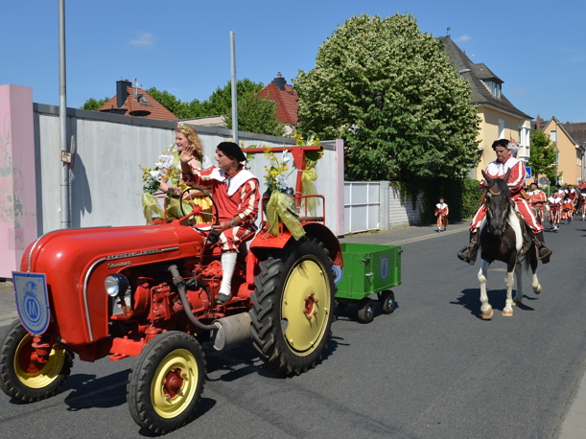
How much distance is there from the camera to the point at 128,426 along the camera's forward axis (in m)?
4.48

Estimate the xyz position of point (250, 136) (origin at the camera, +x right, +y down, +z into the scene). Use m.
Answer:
(-1.25, -2.46, 18.50)

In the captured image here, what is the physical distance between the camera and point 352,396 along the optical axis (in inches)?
202

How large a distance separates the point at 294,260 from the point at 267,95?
130ft

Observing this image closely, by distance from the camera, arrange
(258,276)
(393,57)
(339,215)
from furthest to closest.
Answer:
(393,57) > (339,215) > (258,276)

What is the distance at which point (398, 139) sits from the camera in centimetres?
2723

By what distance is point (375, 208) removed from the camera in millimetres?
26310

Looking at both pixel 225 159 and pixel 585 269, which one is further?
pixel 585 269

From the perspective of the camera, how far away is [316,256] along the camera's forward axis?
236 inches

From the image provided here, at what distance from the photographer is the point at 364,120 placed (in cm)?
2774

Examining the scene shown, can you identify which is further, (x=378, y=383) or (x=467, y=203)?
(x=467, y=203)

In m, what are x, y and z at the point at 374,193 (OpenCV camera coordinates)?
(3.44, -1.11, 26.15)

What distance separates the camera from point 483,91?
45347 mm

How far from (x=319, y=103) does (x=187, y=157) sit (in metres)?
23.4

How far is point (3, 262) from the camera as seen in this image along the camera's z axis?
11.6 meters

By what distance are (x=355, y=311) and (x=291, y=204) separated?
3.09m

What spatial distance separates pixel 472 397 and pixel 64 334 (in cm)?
325

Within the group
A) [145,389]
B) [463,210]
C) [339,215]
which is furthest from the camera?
[463,210]

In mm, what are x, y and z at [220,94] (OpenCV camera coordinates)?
(-7098, -12200, 60973)

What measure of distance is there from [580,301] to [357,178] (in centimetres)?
1965

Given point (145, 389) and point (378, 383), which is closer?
point (145, 389)

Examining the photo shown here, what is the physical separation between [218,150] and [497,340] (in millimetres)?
3903

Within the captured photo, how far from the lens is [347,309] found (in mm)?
8240
